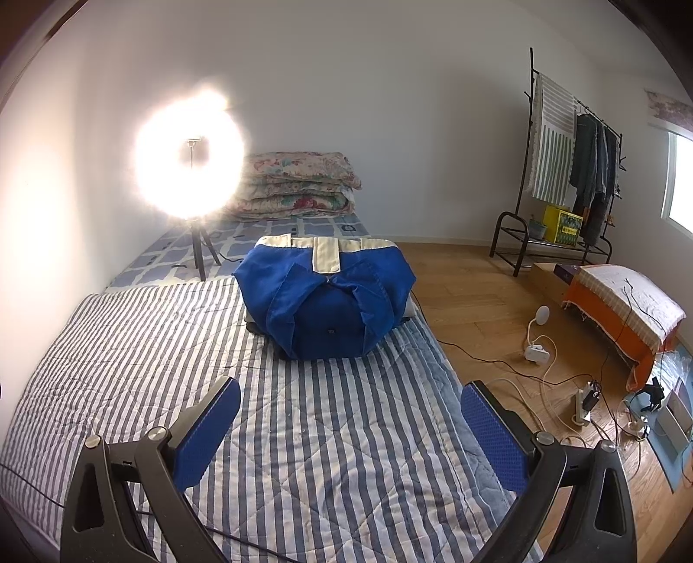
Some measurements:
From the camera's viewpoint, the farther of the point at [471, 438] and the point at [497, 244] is the point at [497, 244].
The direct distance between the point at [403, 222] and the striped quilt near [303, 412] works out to 1.71 m.
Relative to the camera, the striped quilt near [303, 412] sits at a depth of 0.36 m.
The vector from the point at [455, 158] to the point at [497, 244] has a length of 0.80 m.
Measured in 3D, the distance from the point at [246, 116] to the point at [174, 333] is 1.47 m.
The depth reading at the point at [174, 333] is 0.48 m.
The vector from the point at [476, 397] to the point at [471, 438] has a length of 0.31 m.
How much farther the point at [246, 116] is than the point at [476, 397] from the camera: 1.20 m.
